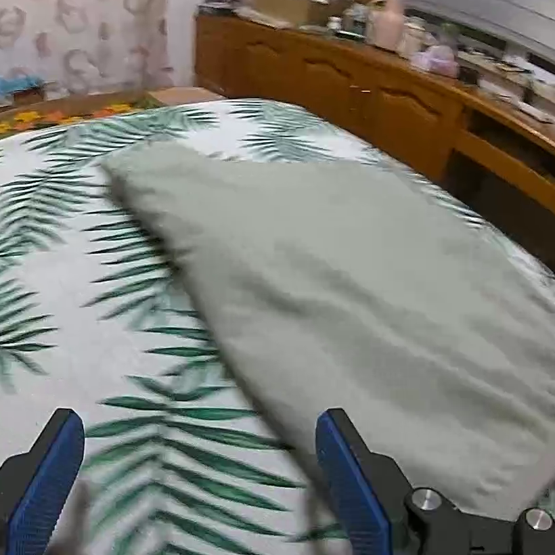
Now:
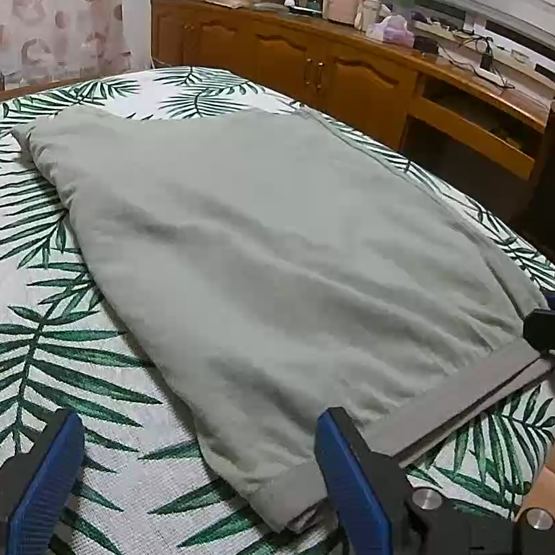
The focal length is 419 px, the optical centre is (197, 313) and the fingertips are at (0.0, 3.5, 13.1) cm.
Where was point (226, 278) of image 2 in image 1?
[353, 357]
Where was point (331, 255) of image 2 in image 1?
[441, 335]
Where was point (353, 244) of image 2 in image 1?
[457, 322]
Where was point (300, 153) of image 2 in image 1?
[396, 213]
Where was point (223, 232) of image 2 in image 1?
[346, 307]
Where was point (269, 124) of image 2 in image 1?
[359, 175]
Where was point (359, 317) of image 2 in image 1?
[475, 402]
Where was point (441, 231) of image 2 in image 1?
[523, 304]
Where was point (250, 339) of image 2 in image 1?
[386, 423]
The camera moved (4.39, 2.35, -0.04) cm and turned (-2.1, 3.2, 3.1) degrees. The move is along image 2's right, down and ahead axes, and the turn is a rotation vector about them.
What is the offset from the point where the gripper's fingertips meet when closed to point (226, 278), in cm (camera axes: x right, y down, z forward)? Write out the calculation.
Same point in image 1: (353, 357)
Lens distortion: too large to triangulate
Depth by eye ≈ 16.8 cm
Right of the camera = (x − centre x) × depth ÷ focal length = (226 − 197) × 16.8 ÷ 419 = 1.2 cm
Down from the camera = (y − centre y) × depth ÷ focal length = (278 − 313) × 16.8 ÷ 419 = -1.4 cm
From the fingertips = (right, down, depth) − fingertips = (1.2, -1.4, 16.8) − (0.0, 3.5, 13.1) = (1.2, -4.9, 3.7) cm
Is that point where the fingertips would close? no
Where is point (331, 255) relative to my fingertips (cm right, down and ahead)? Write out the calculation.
Same point in image 1: (441, 335)
Lens distortion: too large to triangulate
Depth by eye ≈ 18.1 cm
Right of the camera ≈ 6.0 cm
Down from the camera ≈ -2.6 cm
From the fingertips = (right, down, depth) − fingertips = (6.0, -2.6, 18.1) − (0.0, 3.5, 13.1) = (6.0, -6.1, 5.0) cm
Is that point where the fingertips would close? no
